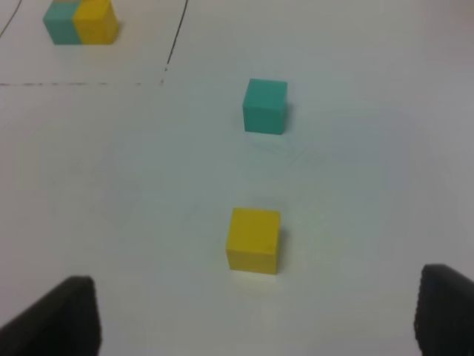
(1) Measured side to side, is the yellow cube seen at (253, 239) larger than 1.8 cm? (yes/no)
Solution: Yes
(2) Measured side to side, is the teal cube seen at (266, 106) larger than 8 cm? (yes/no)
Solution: No
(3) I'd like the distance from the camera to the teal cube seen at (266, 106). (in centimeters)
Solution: 40.5 cm, roughly.
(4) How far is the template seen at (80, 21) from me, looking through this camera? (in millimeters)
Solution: Roughly 507 mm from the viewpoint.
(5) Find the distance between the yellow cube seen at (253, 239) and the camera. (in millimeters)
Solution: The camera is 320 mm from the yellow cube seen at (253, 239).
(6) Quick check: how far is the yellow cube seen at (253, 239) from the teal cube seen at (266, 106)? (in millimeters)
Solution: About 140 mm.
